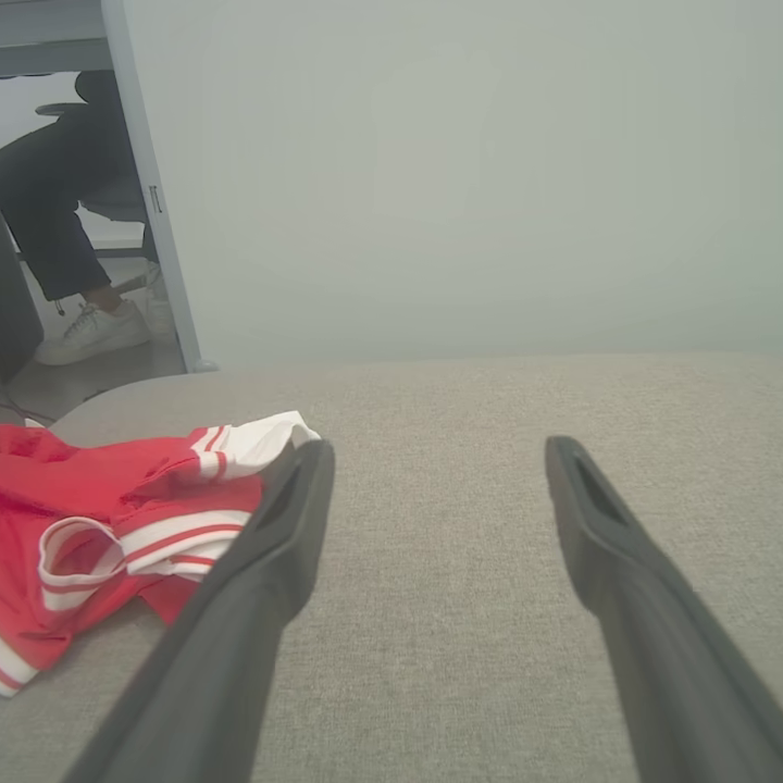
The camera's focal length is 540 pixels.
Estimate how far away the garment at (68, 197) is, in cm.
134.0
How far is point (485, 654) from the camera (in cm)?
24.1
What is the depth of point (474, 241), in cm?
79.2
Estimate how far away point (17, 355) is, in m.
1.45
